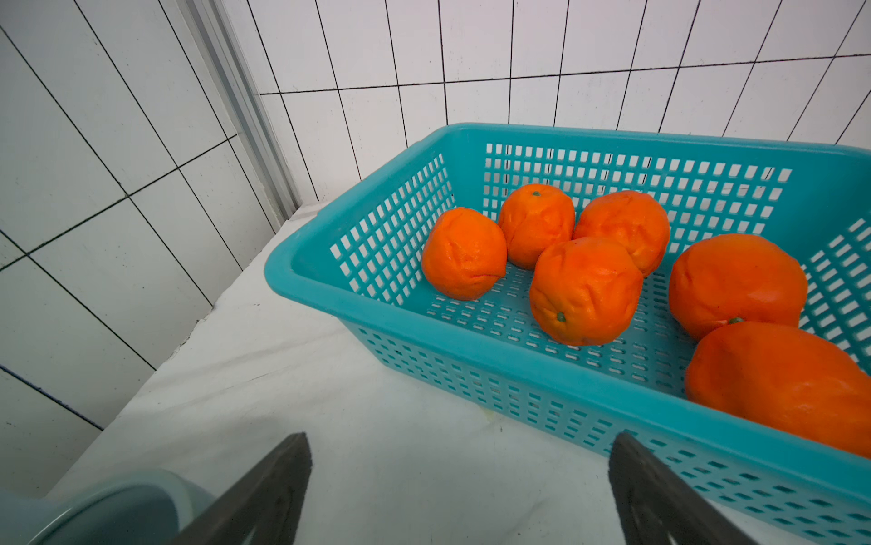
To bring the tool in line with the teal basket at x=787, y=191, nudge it right.
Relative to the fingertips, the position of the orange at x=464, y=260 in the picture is higher.
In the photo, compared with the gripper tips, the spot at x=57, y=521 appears lower.
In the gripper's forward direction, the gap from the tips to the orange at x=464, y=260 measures 136 millimetres.
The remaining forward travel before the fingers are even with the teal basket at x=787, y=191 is 165 millimetres.
